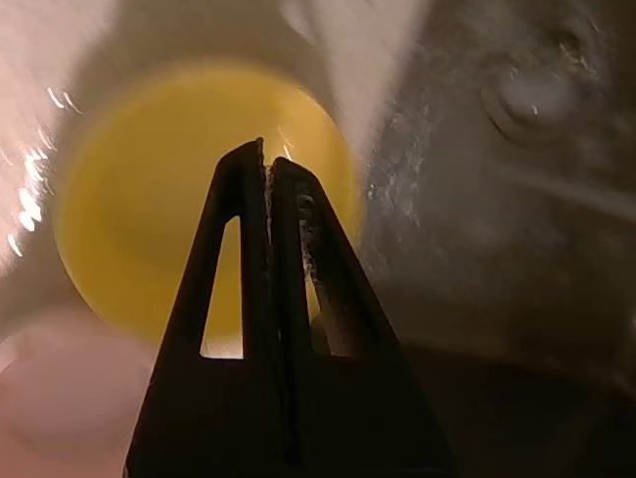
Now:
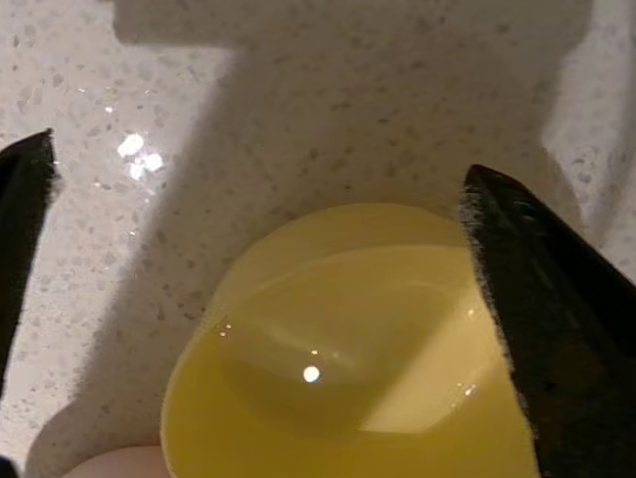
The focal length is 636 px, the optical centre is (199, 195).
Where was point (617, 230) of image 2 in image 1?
[353, 83]
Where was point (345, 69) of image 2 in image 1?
out of view
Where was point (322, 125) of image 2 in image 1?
[144, 29]
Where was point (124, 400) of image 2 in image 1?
[33, 270]
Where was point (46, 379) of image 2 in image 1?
out of view
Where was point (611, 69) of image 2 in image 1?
out of view
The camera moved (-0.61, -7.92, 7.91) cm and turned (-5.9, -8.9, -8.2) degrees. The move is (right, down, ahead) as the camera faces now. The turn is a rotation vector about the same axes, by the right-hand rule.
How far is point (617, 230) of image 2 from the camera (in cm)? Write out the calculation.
In image 1: (353, 83)
Lens distortion: small
With the camera's turn undone = (353, 83) rotated by (5.9, 8.9, 8.2) degrees = (488, 39)
Disparity in y = 39 - 230 = -191 px
Pixels from centre = 39 - 195 = -156 px
Depth = (focal length * move down - pixels from centre * move ahead) / disparity = (636 * (-7.92) - (-156) * 7.91) / (-191) = (-5037.12 - (-1233.96)) / (-191) = -3803.16 / (-191) = 19.9 cm
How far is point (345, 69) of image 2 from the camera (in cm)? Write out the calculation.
In image 1: out of view, so can't triangulate
Estimated depth ≈ 18.2 cm
